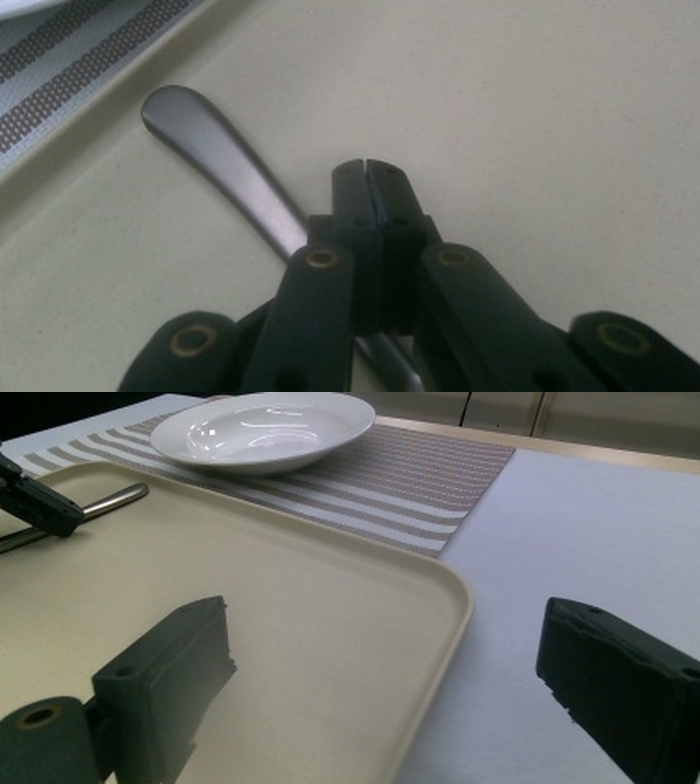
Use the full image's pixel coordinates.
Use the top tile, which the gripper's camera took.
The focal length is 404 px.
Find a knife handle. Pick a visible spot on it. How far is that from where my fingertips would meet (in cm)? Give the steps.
Where the fingertips would meet: pixel (360, 197), depth ~ 11.4 cm
Knife handle: pixel (213, 154), depth ~ 11.3 cm
Ahead = object depth - fingertip depth = 11.3 - 11.4 = -0.1 cm
Right of the fingertips ~ -4.1 cm
Down from the fingertips ~ -1.2 cm
Straight-line distance = sqrt(ahead**2 + right**2 + down**2) = sqrt((-0.1)**2 + (-4.1)**2 + (-1.2)**2) = 4.3 cm
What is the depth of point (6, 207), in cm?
11.1
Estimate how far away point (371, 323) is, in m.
0.08
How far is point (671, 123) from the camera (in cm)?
12.1
